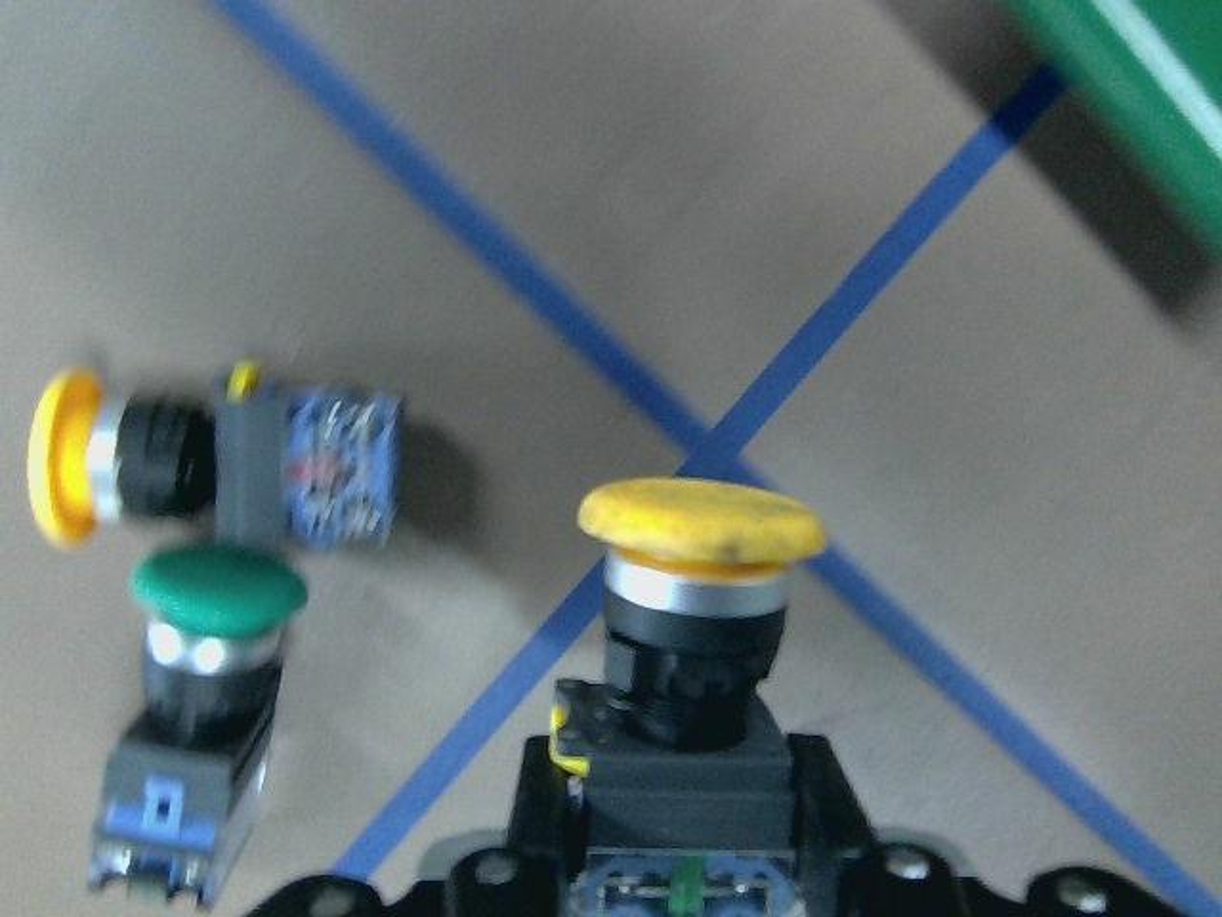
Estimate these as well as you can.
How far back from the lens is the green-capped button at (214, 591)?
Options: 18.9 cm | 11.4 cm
18.9 cm

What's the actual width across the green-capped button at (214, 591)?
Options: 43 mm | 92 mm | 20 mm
20 mm

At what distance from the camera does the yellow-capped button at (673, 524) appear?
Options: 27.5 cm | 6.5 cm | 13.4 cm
13.4 cm

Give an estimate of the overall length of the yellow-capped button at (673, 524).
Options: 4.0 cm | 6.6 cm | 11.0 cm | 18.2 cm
4.0 cm

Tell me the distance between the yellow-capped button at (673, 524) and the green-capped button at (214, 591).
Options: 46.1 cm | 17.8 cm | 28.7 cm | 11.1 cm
11.1 cm

